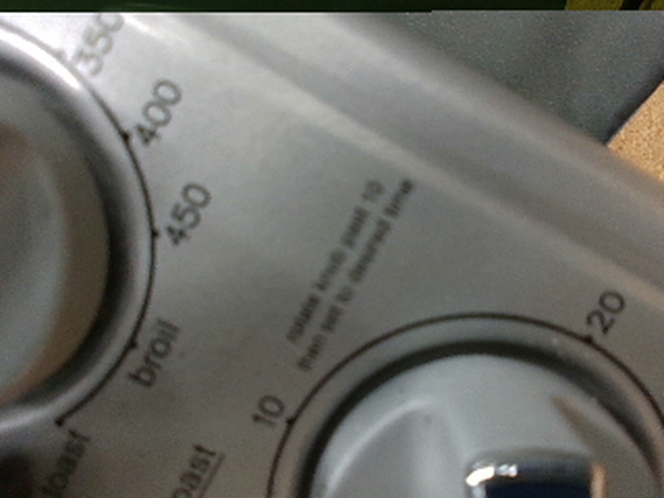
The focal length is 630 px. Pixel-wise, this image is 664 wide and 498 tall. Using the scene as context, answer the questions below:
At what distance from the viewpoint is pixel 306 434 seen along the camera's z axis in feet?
0.213

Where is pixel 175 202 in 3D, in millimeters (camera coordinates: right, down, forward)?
(-16, -4, 60)

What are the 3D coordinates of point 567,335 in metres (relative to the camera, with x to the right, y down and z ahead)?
(0.022, 0.009, 0.063)

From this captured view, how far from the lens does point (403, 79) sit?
5.9cm

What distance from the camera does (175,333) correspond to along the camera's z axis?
2.47 inches

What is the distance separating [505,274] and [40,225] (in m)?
0.043

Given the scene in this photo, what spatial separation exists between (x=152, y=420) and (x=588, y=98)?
0.302 meters

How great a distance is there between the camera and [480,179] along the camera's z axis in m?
0.060

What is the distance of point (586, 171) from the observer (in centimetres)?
6.1

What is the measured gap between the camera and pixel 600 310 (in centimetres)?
6.3

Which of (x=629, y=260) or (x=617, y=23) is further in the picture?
(x=617, y=23)

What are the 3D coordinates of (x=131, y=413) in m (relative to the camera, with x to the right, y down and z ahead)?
(-0.021, 0.017, 0.064)

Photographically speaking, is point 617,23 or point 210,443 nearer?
point 210,443

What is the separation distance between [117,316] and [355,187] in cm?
2.6

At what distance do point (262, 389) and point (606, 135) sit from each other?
0.986 feet

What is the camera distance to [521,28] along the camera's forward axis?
31.0cm

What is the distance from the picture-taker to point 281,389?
6.4cm

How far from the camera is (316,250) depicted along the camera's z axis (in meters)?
0.061

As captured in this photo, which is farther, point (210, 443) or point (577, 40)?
point (577, 40)
